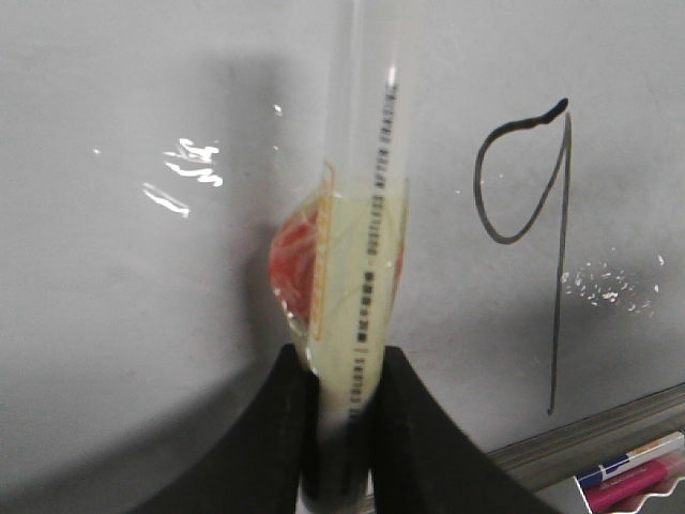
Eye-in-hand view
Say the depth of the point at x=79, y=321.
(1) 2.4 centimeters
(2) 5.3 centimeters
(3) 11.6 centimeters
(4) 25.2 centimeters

3

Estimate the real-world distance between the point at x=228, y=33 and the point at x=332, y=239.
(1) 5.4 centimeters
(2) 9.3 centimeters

1

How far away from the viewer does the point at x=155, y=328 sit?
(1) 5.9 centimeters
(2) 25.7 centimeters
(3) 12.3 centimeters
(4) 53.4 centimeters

3

